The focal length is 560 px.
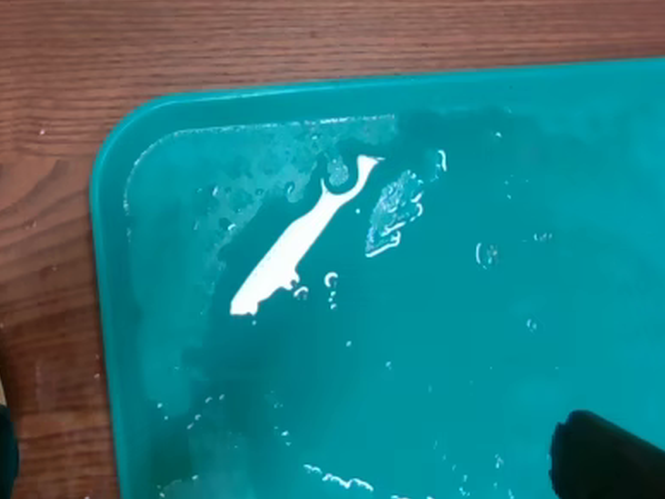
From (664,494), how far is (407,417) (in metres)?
0.229

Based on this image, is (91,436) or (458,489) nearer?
(91,436)

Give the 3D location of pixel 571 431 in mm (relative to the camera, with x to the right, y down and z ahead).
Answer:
(39, 30, 96)

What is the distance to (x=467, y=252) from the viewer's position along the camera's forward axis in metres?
0.306

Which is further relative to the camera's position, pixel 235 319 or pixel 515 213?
pixel 515 213

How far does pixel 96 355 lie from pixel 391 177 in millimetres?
175

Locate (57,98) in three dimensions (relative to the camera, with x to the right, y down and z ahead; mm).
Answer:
(-136, -75, 263)

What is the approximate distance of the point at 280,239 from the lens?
0.931ft

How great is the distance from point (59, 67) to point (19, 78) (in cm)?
2.0

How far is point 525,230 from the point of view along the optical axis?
1.029 feet

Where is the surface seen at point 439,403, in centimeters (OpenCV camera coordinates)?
(5.5, 8.1, 29.9)

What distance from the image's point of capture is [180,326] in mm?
271

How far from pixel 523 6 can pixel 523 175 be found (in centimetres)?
9.8

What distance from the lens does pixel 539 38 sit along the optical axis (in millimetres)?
322

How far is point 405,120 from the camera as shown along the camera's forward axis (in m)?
0.301

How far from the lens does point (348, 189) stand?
293 millimetres

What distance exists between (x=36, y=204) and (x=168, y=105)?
0.265 feet

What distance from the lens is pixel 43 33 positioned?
0.863 ft

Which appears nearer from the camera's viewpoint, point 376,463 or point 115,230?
point 115,230

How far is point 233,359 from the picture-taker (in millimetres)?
276

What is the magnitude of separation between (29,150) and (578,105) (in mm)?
295
